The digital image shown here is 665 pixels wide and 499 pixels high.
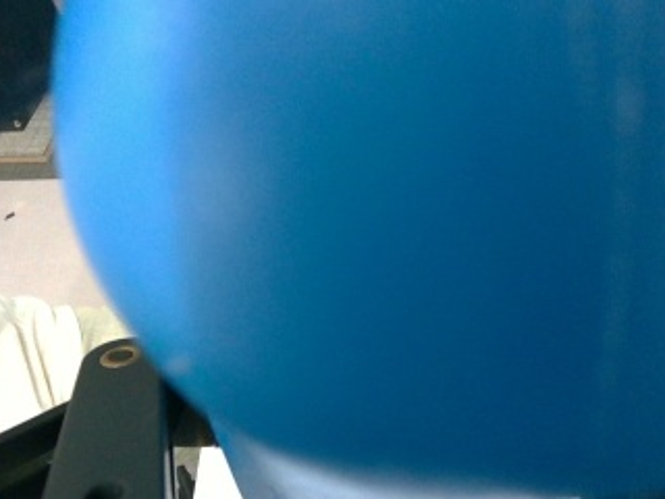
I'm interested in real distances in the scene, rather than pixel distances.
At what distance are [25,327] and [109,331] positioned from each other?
7.3 centimetres

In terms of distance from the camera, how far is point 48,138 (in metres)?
1.616

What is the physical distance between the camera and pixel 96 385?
75 mm

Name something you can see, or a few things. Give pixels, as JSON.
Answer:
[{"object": "bottle", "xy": [412, 240]}]

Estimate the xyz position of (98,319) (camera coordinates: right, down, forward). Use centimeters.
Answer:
(-22.6, 6.7, 42.5)

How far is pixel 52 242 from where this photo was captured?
131.6 cm

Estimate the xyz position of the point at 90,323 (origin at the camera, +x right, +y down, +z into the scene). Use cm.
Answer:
(-23.1, 7.0, 41.9)

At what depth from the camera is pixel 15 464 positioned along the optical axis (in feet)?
0.228

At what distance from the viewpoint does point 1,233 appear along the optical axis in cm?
134.0

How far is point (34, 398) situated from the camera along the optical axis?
0.348 metres

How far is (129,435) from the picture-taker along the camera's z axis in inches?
2.53

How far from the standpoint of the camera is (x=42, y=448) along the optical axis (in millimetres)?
73

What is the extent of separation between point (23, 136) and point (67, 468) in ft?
6.498
